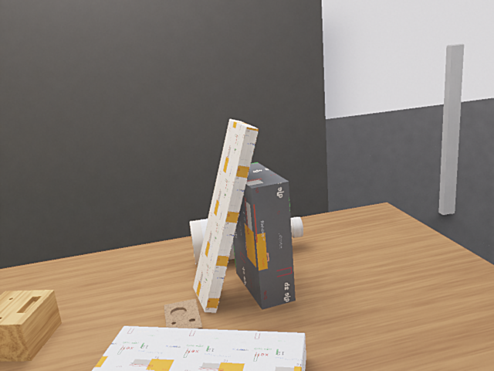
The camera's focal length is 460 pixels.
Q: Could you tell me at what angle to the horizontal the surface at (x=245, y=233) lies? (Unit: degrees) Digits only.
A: 90
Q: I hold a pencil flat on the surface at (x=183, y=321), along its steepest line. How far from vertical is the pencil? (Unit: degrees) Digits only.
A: 90
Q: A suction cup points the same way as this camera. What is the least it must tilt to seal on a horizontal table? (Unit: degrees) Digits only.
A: 73
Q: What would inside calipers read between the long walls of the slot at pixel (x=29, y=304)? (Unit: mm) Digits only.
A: 11
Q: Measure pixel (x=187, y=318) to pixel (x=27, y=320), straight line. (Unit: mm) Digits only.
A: 169
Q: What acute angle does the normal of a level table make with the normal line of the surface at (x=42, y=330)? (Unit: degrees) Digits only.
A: 90
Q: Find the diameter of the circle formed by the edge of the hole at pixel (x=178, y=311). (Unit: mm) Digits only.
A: 20
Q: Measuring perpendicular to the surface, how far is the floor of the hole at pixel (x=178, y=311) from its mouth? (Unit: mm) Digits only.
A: 4
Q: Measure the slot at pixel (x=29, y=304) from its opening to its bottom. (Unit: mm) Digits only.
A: 7
